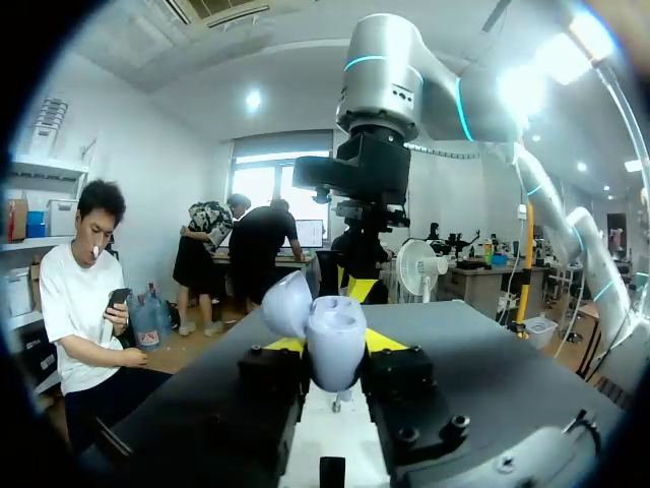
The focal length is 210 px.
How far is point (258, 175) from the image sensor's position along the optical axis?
10.050ft

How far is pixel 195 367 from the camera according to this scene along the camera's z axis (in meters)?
0.264

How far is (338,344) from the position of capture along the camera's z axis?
0.264ft

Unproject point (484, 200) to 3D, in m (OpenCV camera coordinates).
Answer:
(2.283, -0.728, 2.607)

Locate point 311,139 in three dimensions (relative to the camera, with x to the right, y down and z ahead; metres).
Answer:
(-0.345, -1.606, 2.856)

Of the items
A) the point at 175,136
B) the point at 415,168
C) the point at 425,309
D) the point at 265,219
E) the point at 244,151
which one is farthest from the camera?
the point at 244,151

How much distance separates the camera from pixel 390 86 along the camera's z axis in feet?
0.520

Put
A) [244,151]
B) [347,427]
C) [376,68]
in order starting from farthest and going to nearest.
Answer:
[244,151]
[347,427]
[376,68]

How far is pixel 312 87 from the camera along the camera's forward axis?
6.170ft

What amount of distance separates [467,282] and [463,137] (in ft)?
4.560

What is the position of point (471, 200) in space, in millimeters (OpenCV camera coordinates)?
(2028, -709, 2641)

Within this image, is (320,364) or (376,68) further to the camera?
(376,68)

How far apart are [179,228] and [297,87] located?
2.277m

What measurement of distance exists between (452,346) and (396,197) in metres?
0.346

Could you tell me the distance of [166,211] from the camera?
6.602 ft

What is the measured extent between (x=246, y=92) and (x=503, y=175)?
3.843m

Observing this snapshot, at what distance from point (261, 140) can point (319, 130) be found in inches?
36.24

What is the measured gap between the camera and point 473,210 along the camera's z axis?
2.643 meters

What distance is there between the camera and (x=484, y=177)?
2.578m

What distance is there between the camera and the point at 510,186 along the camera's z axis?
98.05 inches

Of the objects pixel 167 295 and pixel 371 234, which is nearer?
pixel 371 234

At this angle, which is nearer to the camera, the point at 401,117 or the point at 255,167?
the point at 401,117

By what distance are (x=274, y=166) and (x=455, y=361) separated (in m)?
3.312
